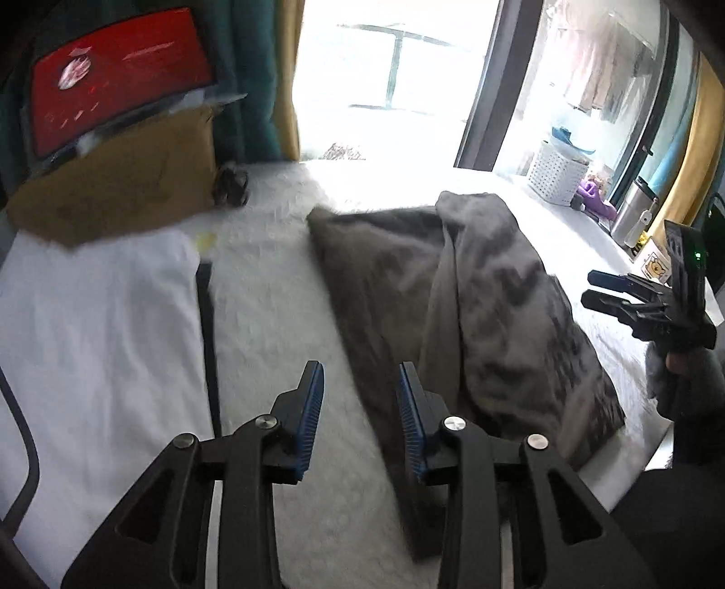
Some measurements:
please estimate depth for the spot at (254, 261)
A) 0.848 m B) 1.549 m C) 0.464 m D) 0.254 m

D

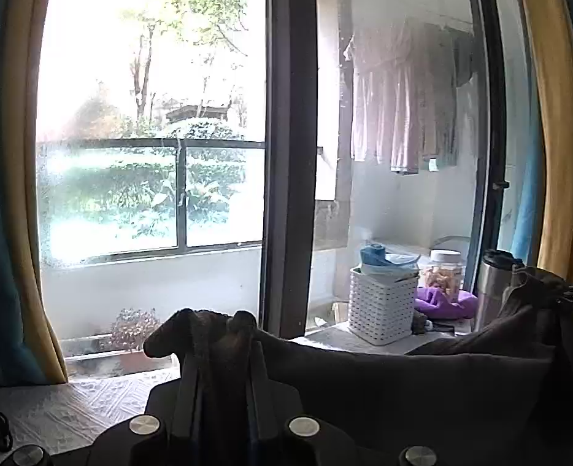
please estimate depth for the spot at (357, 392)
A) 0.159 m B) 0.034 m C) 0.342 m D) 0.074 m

A

